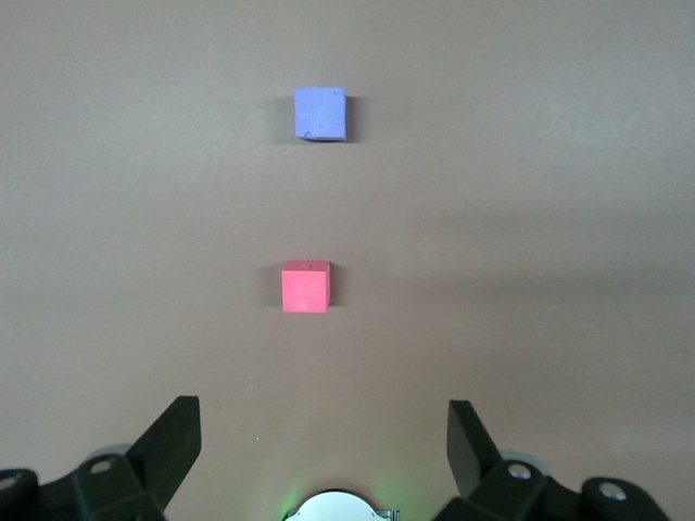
Prompt: The block at x=319, y=105 width?
Response: 2.4 inches.

Prompt: Give me the depth of the block at x=319, y=105.
Response: 20.4 inches.

